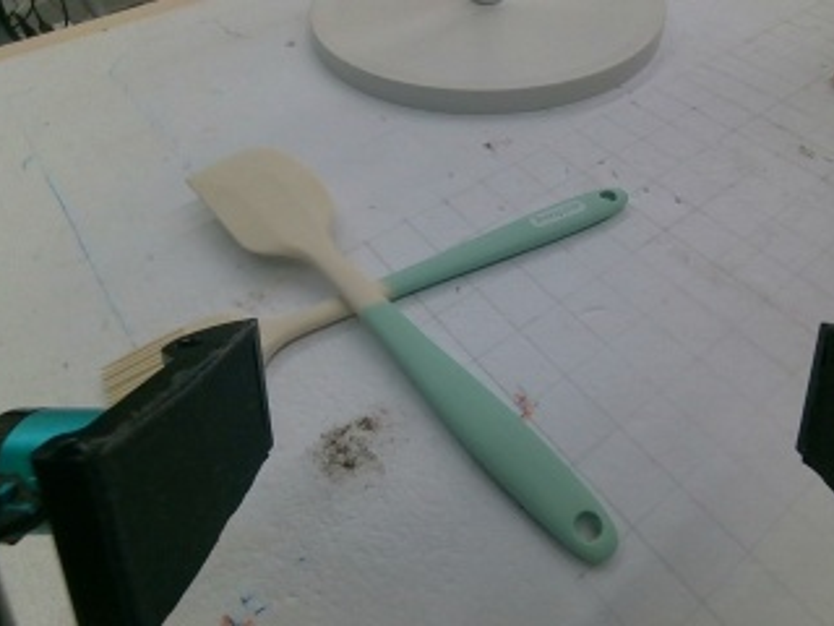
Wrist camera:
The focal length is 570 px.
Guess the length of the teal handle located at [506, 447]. Roughly 0.106 m
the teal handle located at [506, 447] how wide Roughly 0.017 m
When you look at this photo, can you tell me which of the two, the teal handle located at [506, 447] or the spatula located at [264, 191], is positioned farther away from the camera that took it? The spatula
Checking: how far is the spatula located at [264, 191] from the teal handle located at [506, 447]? Roughly 0.139 m
